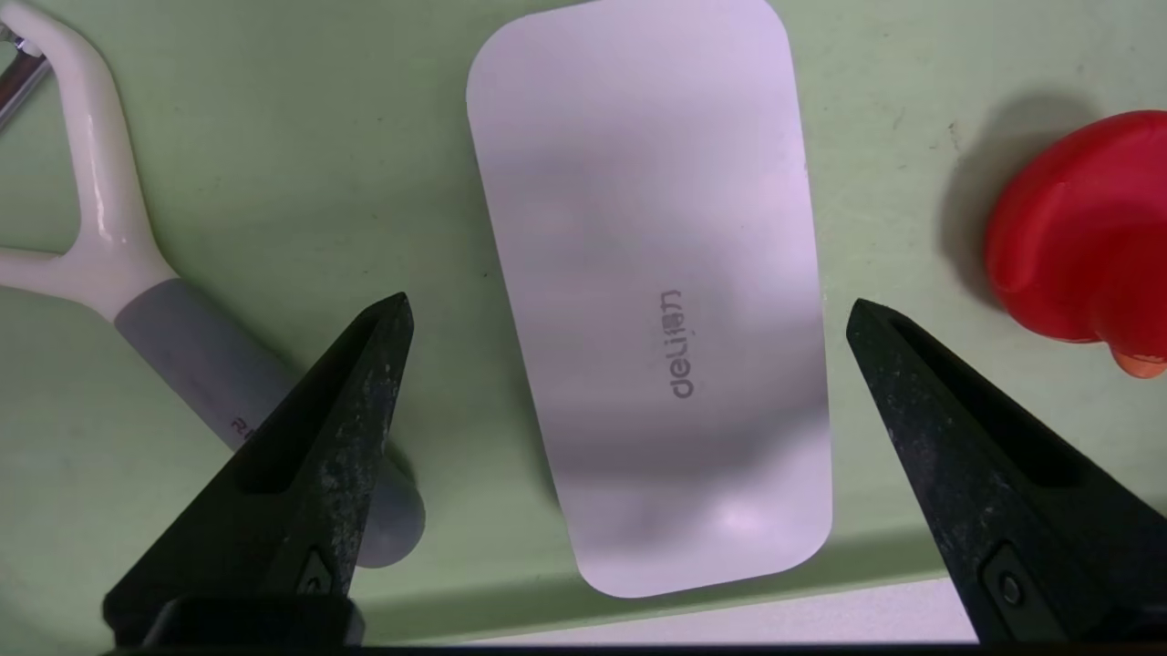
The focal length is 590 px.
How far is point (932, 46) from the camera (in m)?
0.131
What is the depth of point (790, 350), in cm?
11.7
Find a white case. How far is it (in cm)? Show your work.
Location: (656, 291)
Edges: (513, 318), (817, 263)
Span in the image = sqrt((817 - 513)^2 + (318 - 263)^2) = 309 px
Real span: about 6.0 cm
Depth = focal length * real span / span in the image = 590 * 6.0 / 309 = 11.5 cm
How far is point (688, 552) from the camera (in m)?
0.135
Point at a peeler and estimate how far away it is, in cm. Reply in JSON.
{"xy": [137, 291], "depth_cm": 12.8}
